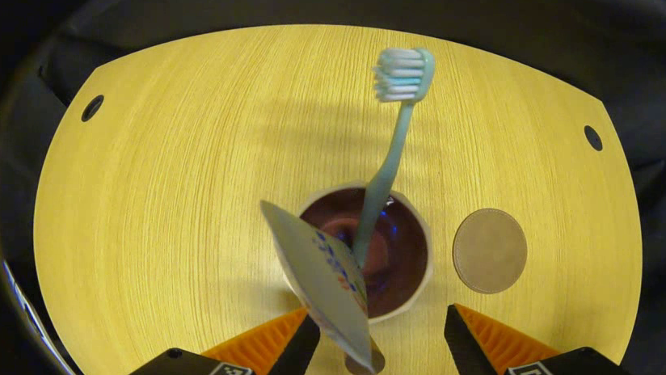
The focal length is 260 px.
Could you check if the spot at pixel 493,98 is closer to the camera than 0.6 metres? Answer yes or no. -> Yes
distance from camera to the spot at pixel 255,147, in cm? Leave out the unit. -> 26.6
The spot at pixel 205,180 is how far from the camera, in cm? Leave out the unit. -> 25.4
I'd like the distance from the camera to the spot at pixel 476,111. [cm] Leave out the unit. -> 28.4
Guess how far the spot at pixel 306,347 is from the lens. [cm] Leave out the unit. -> 11.2
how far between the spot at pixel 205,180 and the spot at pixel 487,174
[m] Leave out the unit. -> 0.311
